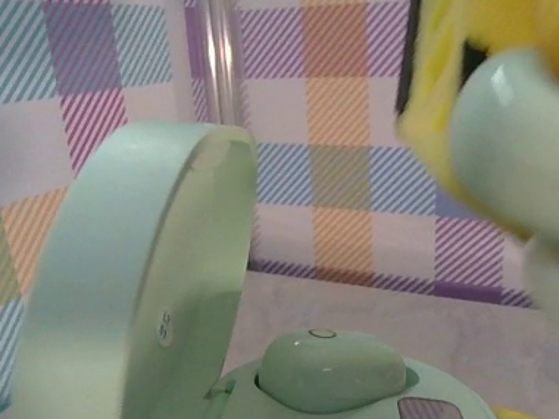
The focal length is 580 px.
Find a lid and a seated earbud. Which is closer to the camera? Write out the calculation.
Lid: at (128, 321), depth ≈ 4.6 cm
Seated earbud: at (315, 369), depth ≈ 7.9 cm
Comparison: 4.6 < 7.9
Closer to the camera: lid
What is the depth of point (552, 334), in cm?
59.6
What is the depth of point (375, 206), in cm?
77.8
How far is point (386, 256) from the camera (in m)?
0.794
